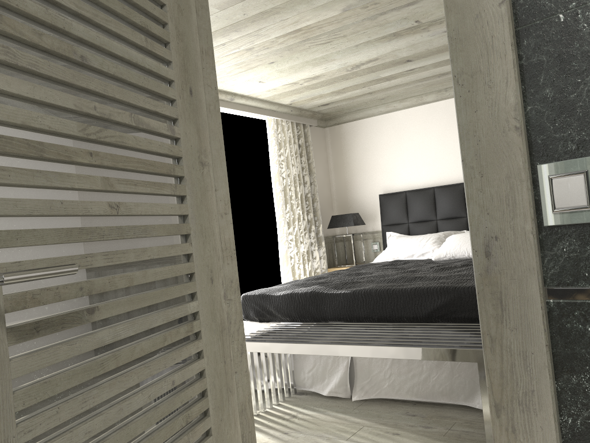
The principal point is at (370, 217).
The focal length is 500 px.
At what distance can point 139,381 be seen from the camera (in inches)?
54.0

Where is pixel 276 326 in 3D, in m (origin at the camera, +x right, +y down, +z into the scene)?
(-0.72, 0.83, 3.86)

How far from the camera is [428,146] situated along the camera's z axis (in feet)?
21.2

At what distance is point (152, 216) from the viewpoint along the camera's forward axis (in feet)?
5.08

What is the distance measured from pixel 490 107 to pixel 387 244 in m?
5.48

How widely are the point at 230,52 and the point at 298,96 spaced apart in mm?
1625

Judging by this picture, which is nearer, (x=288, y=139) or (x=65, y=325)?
(x=65, y=325)

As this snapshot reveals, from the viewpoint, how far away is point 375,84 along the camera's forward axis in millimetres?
5626

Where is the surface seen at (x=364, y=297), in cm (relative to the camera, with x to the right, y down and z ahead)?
(-4, 58, 363)

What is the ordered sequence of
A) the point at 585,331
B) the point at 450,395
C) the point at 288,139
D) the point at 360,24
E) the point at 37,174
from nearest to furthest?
1. the point at 585,331
2. the point at 37,174
3. the point at 450,395
4. the point at 360,24
5. the point at 288,139

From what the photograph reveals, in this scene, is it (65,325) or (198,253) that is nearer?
(65,325)

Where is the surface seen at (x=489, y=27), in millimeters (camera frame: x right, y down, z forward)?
(257, -410, 1087)

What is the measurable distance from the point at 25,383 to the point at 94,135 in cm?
61

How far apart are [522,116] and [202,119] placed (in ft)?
4.15

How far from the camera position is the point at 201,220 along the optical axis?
180 cm

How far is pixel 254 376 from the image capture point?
3550 mm

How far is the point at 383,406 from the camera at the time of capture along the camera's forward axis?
344 cm

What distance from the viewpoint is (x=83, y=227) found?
1.23m

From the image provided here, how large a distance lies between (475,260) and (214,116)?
1289mm

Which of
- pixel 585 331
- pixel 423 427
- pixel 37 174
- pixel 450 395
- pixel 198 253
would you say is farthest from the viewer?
pixel 450 395

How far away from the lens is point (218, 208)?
6.41 feet

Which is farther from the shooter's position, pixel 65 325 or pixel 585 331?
pixel 65 325

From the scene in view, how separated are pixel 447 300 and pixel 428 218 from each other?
123 inches
